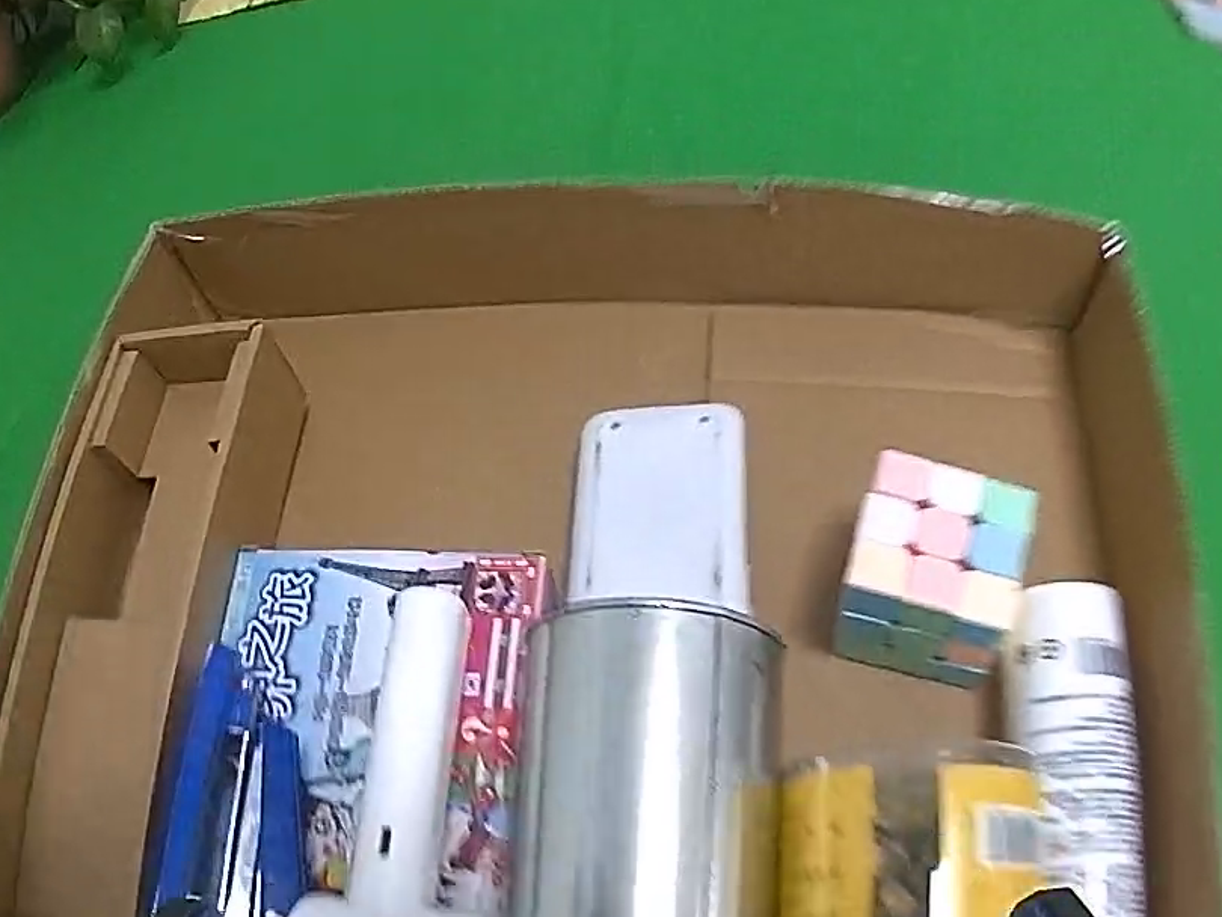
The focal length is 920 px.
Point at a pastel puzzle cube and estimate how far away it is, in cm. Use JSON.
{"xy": [939, 564], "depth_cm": 33.7}
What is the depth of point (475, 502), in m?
0.42
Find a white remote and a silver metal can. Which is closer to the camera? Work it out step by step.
White remote: at (657, 502), depth ≈ 39.6 cm
Silver metal can: at (644, 866), depth ≈ 28.2 cm
Comparison: 28.2 < 39.6
Closer: silver metal can
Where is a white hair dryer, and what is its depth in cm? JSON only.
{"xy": [396, 866], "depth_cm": 30.8}
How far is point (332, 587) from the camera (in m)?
0.38
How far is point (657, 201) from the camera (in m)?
0.40
